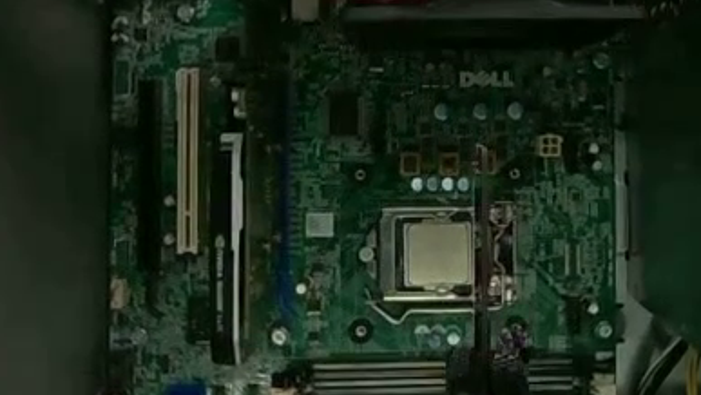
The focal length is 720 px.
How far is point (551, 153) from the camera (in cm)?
35.2
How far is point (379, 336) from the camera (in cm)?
34.5
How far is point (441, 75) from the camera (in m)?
0.351
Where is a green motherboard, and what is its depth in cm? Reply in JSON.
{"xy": [403, 145], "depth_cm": 34.9}
